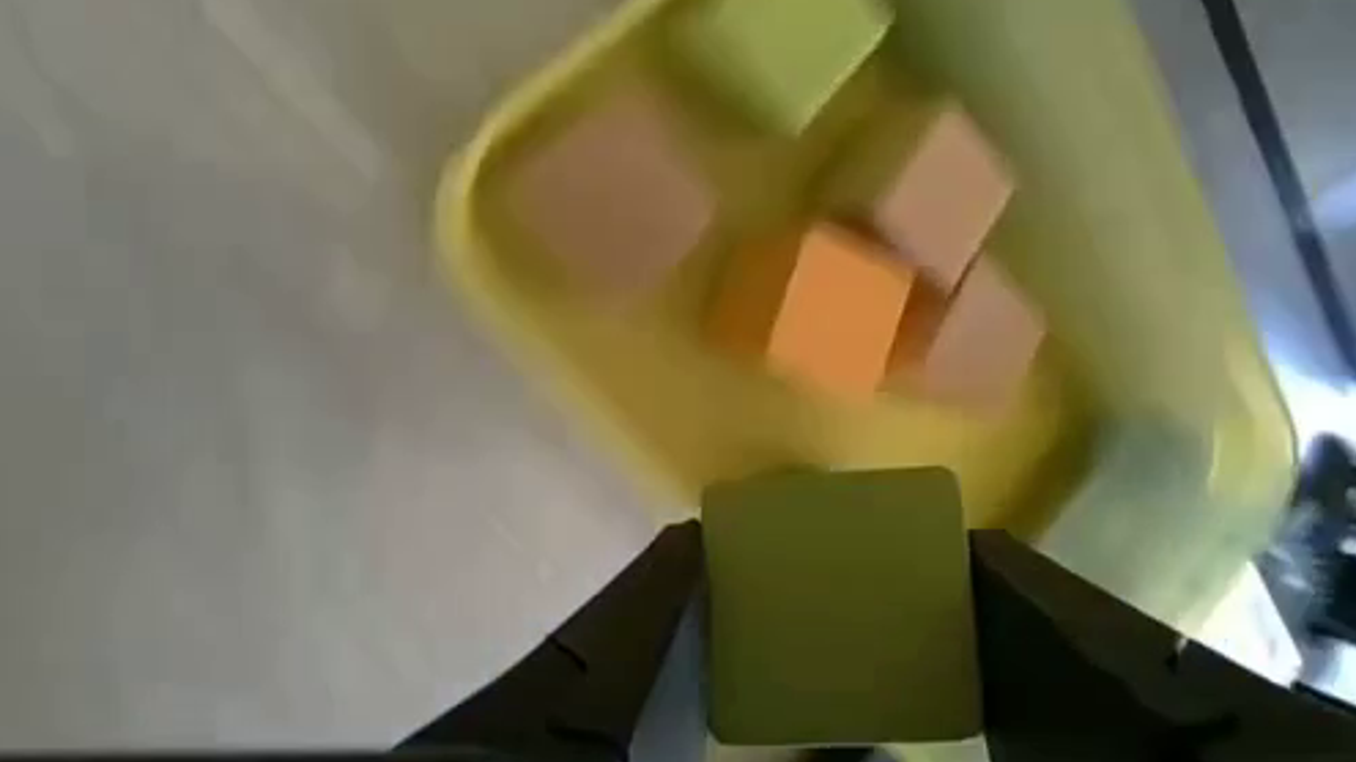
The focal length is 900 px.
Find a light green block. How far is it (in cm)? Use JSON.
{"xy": [842, 664], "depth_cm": 9.4}
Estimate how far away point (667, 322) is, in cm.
20.5
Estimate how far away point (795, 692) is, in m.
0.094
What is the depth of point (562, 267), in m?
0.162
